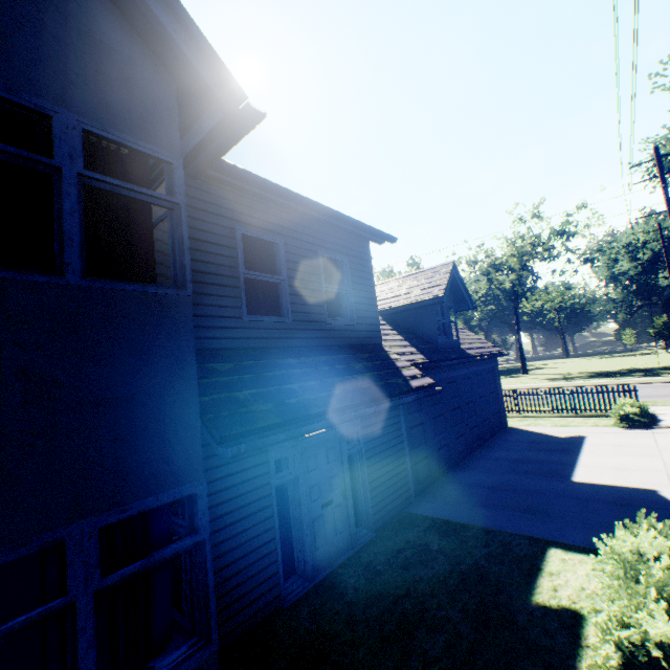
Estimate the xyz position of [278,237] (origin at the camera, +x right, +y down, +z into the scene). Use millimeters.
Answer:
(-1062, -1856, 6352)

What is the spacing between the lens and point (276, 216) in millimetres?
6395

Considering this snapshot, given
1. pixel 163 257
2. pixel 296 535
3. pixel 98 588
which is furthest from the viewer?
pixel 296 535

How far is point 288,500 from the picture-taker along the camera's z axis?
5.88m

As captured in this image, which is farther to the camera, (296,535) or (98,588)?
(296,535)

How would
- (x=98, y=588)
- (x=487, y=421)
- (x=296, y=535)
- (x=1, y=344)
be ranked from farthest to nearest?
1. (x=487, y=421)
2. (x=296, y=535)
3. (x=98, y=588)
4. (x=1, y=344)

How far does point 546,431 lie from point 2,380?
53.5 feet

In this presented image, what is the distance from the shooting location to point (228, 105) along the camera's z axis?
376cm

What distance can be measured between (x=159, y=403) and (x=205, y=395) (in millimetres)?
801

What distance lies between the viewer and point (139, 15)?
347cm

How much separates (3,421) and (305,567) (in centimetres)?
501

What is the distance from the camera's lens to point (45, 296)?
8.80 ft

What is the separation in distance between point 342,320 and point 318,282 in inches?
40.8

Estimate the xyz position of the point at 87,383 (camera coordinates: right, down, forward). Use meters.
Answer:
(-2.07, 0.41, 2.80)

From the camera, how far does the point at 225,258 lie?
5.38m

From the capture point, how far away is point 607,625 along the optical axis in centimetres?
335

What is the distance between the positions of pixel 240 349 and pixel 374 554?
4.62 meters

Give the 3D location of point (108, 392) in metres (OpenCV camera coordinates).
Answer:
(-1.97, 0.49, 2.91)

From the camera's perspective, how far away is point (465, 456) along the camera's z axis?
1151 centimetres

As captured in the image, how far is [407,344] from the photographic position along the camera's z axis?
1042 centimetres

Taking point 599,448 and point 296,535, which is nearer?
point 296,535

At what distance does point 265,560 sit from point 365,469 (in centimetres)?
279

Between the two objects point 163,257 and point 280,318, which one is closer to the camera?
point 163,257
